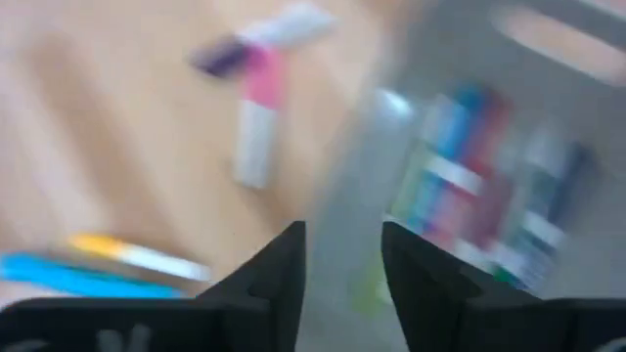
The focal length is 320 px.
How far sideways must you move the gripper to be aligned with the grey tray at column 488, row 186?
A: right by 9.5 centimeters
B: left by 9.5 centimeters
A
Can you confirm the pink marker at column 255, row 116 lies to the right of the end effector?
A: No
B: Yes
A
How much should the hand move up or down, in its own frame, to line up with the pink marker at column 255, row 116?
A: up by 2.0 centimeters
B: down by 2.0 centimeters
A
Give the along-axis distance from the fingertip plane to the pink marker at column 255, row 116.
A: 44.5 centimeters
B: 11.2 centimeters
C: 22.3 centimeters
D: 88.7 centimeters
B
